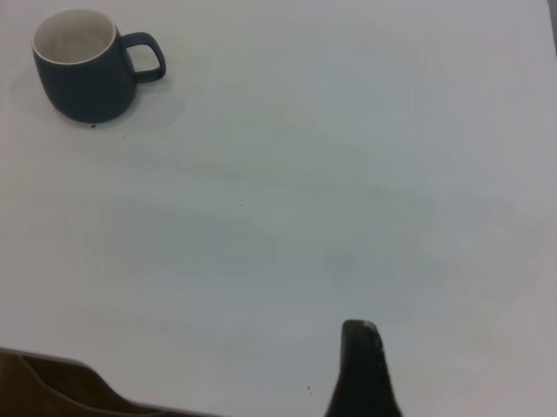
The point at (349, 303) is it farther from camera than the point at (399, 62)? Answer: no
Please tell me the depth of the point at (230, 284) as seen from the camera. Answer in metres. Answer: approximately 0.498 metres
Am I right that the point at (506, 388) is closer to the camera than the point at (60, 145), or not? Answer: yes
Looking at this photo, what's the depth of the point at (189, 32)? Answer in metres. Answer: approximately 0.647 metres
